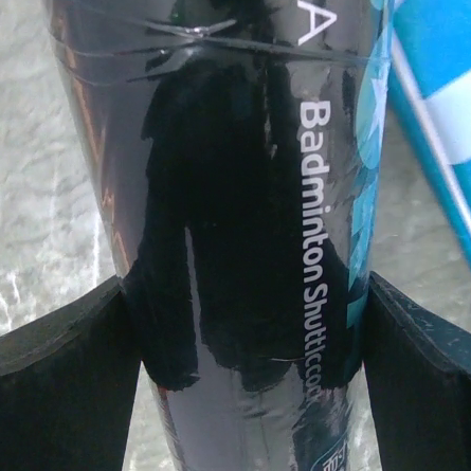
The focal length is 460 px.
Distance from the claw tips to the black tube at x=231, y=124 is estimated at eight centimetres.
